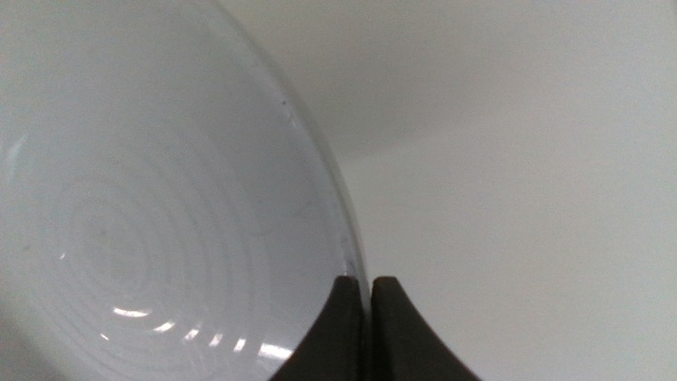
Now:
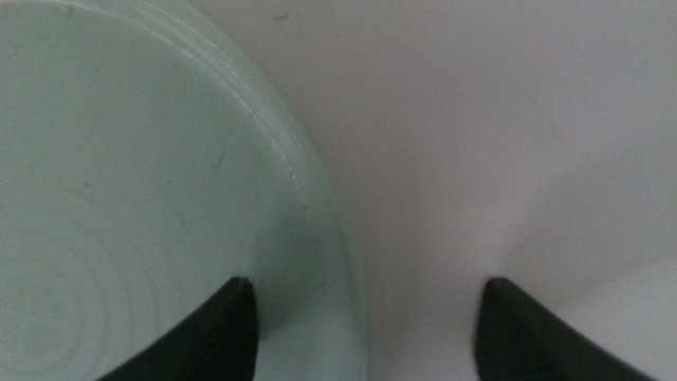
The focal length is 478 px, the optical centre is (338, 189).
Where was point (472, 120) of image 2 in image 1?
out of view
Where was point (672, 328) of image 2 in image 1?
out of view
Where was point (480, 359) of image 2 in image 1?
on the gripper
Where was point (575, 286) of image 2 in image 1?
out of view
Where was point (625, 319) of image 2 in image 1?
out of view
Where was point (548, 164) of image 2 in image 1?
out of view
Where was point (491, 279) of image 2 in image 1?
on the gripper
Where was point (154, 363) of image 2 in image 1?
on the gripper
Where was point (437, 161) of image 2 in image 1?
out of view
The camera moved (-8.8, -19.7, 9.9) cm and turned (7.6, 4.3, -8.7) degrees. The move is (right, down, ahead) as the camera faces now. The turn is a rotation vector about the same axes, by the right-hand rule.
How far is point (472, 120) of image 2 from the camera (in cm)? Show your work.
Match in image 1: out of view, so can't triangulate
Depth ≈ 12.1 cm
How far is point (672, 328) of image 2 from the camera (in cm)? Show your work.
Match in image 1: out of view, so can't triangulate
Depth ≈ 12.0 cm
